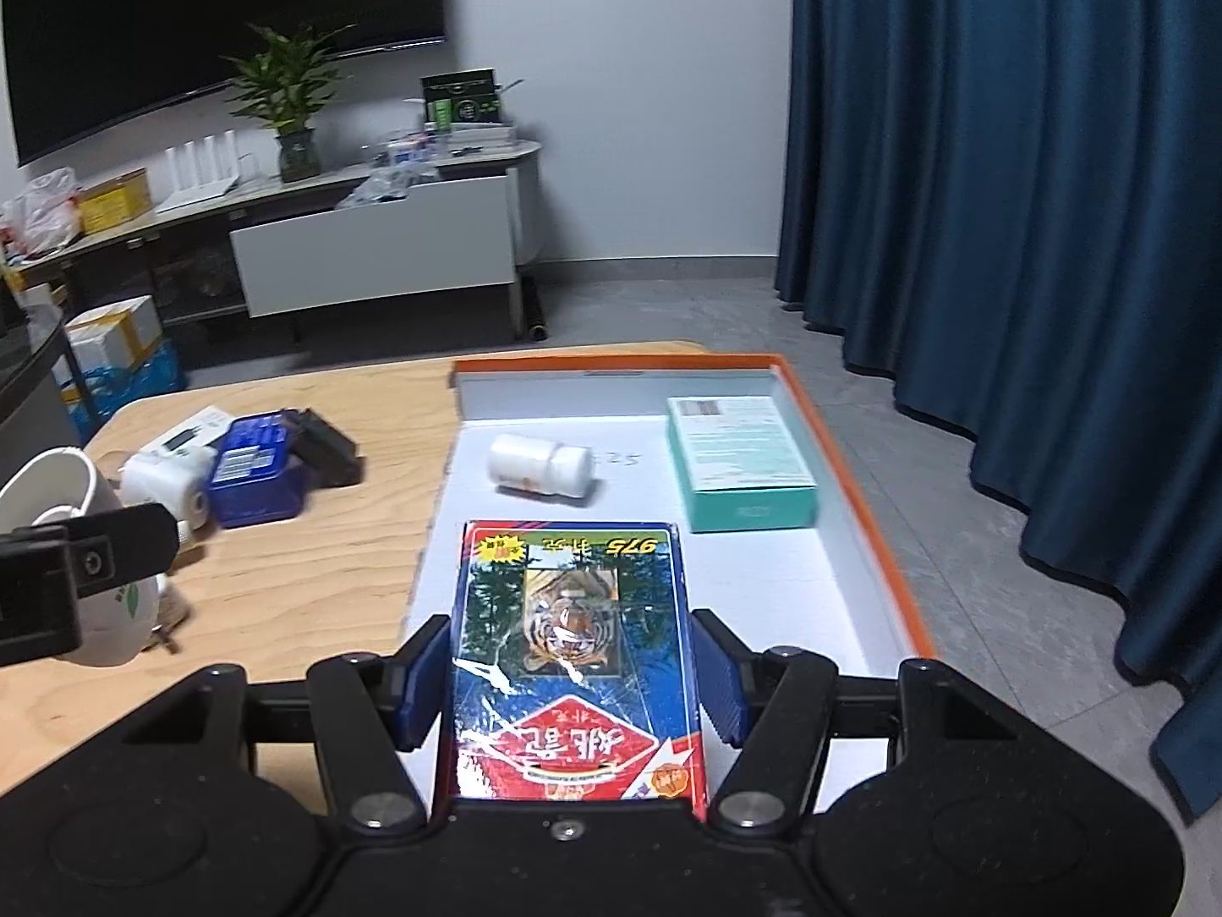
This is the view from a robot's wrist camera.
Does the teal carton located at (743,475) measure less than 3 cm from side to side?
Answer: Nope
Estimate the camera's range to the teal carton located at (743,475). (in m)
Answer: I'd estimate 0.312 m.
